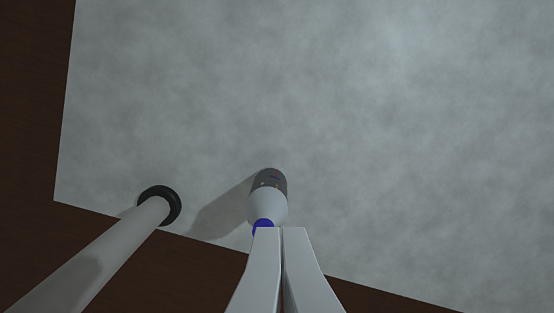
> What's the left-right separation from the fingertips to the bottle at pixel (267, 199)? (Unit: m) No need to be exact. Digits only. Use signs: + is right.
-0.01
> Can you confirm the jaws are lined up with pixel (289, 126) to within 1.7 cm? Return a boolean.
false
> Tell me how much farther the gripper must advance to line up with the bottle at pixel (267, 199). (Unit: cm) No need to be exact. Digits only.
27
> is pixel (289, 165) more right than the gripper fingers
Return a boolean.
true
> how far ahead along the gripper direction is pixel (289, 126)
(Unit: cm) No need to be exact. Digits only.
44
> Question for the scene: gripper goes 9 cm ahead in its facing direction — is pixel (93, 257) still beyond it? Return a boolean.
true
